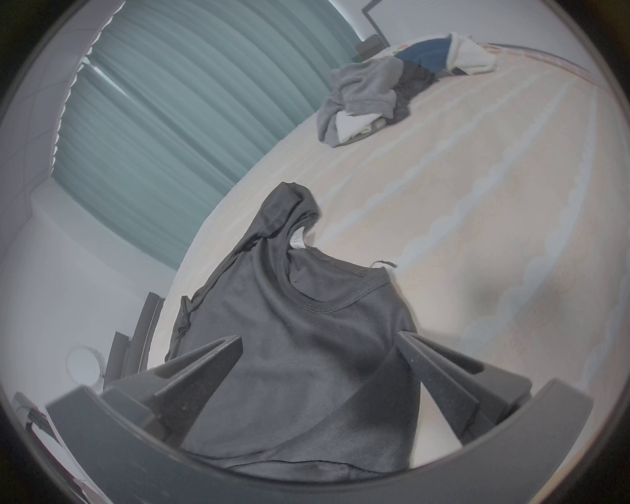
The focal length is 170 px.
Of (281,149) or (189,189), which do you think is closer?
(281,149)

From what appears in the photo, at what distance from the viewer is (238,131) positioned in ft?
3.743

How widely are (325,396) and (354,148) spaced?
33.6 cm

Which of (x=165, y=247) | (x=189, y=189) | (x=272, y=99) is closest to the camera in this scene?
(x=272, y=99)

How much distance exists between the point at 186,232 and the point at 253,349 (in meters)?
2.129

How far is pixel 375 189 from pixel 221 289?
30.5 centimetres

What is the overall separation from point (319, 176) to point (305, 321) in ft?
0.788

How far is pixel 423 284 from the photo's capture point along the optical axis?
102 mm

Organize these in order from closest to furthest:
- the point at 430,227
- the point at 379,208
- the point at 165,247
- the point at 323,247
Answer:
the point at 430,227, the point at 379,208, the point at 323,247, the point at 165,247

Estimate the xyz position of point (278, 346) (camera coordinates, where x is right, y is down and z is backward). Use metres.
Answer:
(-0.034, 0.088, -0.145)

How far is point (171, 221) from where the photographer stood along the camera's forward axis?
5.118 ft

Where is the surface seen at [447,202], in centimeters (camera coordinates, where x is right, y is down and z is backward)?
(11.0, -4.1, -11.5)

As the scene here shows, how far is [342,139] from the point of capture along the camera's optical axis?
28.1 cm

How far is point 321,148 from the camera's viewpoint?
1.205 feet

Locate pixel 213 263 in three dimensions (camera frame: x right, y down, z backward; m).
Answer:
(-0.268, 0.030, -0.409)

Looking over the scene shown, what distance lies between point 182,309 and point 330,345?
1.509 ft

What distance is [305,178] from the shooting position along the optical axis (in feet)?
1.030

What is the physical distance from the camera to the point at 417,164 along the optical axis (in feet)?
0.513

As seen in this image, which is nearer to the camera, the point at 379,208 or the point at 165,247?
the point at 379,208

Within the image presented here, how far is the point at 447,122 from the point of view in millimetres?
155

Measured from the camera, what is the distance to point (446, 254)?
9.9cm

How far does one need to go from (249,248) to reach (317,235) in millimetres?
160

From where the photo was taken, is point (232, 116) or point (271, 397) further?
point (232, 116)
